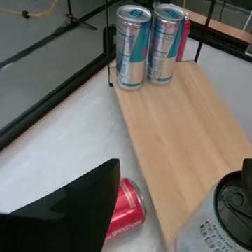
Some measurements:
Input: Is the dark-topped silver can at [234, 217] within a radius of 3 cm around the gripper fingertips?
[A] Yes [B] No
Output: [B]
